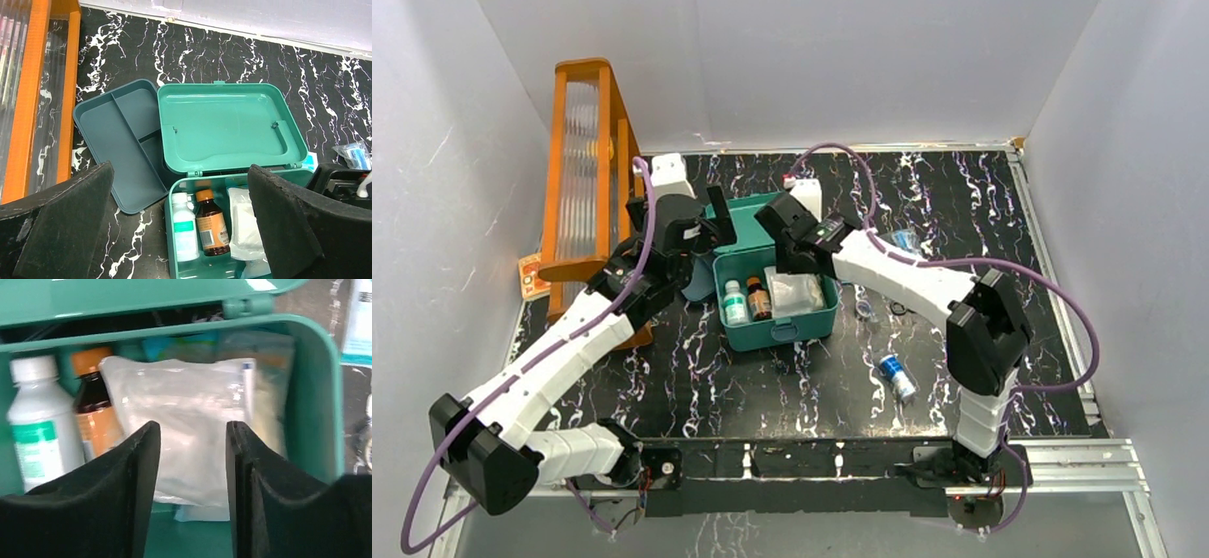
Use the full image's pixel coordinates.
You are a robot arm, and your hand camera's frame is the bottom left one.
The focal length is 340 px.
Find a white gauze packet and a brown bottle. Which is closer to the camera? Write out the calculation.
White gauze packet: at (184, 399), depth ≈ 20.7 cm
Brown bottle: at (92, 411), depth ≈ 22.8 cm
Depths: 20.7 < 22.8
Answer: white gauze packet
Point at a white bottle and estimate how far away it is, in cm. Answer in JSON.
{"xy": [39, 428], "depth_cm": 23.2}
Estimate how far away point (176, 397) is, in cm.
20.6
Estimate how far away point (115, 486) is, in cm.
7.7
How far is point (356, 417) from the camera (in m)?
0.267
